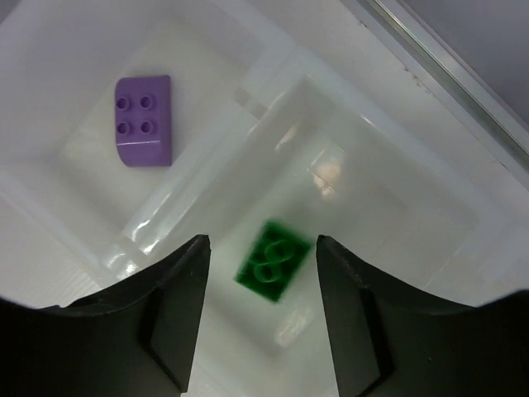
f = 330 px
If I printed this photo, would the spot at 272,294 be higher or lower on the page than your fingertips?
Lower
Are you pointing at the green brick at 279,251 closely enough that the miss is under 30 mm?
No
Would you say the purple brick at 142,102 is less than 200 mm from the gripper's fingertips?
Yes
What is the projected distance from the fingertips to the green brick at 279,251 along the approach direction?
Roughly 23 mm
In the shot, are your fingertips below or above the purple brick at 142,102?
Below
